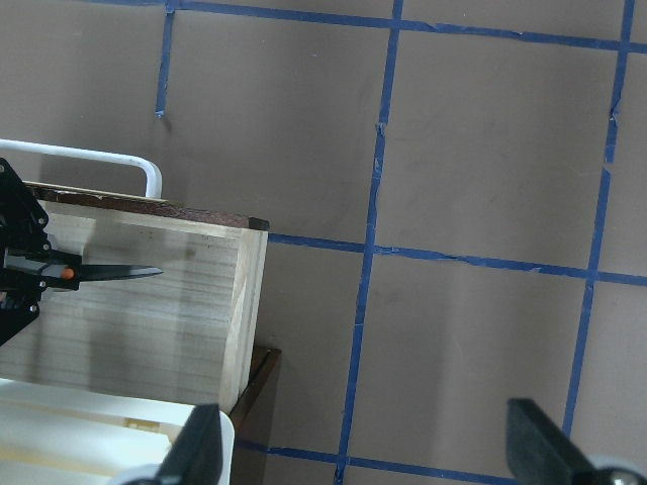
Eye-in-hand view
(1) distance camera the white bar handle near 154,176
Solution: Approximately 36.1 cm.
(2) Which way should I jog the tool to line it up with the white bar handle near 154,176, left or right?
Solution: Left.
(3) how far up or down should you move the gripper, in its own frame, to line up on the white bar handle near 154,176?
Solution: 9.1 cm up.
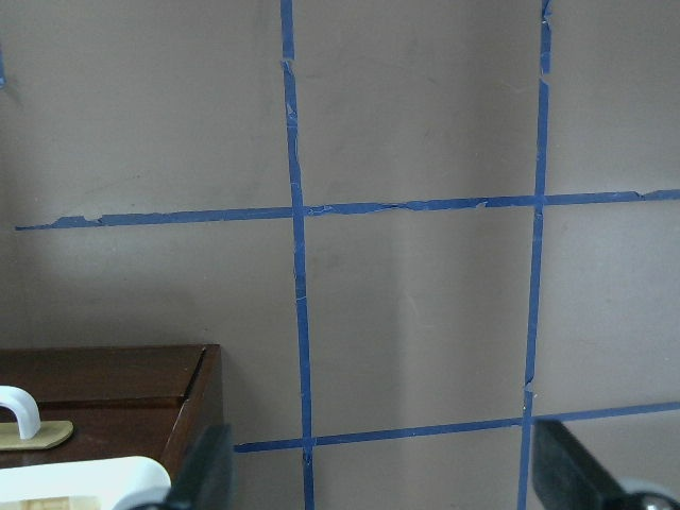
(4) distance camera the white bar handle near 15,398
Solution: Approximately 30.8 cm.
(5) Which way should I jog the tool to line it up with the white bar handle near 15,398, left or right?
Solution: Left.
